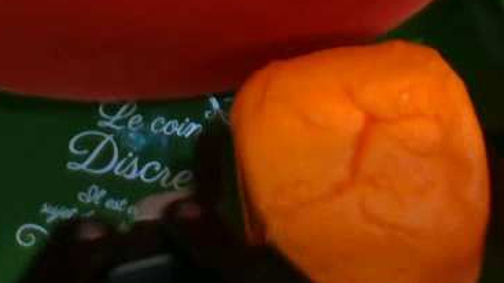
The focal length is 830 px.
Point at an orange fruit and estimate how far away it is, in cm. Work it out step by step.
Position in the image: (360, 143)
Opposite edges: (242, 191), (485, 162)
Size in the image = sqrt((485 - 242)**2 + (191 - 162)**2) = 245 px
Real size ~ 5.1 cm
Distance = focal length * real size / size in the image = 830 * 5.1 / 245 = 17.3 cm
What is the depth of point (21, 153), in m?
0.223
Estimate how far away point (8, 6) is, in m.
0.178
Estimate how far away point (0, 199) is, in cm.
22.0
